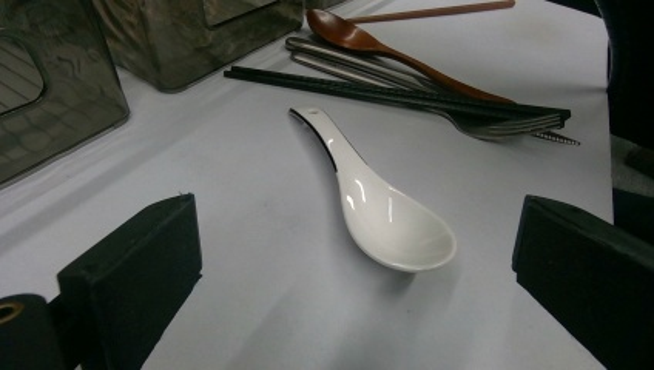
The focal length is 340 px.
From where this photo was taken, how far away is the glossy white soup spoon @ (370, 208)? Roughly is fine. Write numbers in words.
One hundred fifty-eight millimetres
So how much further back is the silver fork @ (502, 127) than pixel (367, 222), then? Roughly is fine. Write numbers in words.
Sixty-nine millimetres
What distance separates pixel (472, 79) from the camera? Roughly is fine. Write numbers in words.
Two hundred eighty-one millimetres
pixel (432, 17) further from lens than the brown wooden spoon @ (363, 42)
Yep
